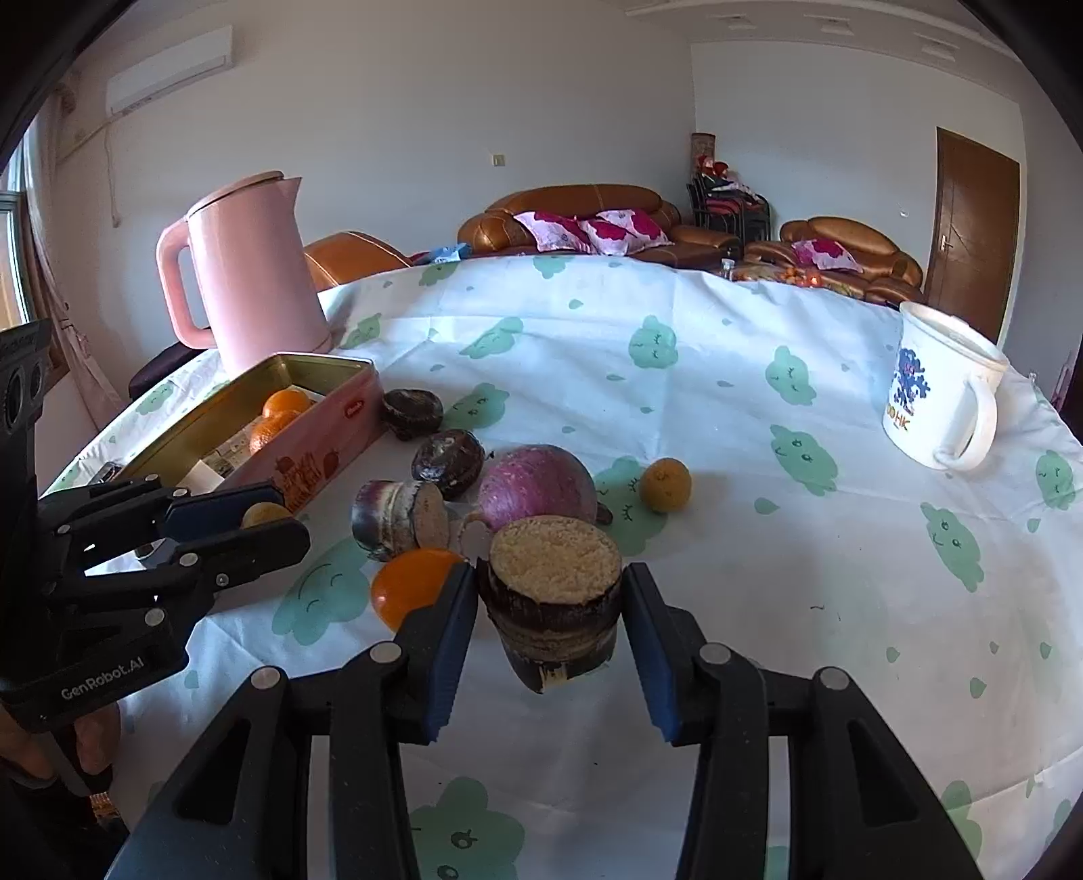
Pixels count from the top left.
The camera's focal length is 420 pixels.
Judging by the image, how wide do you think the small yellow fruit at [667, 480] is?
~25mm
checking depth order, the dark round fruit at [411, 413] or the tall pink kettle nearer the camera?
The dark round fruit
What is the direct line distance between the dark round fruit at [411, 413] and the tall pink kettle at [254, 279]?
~273mm
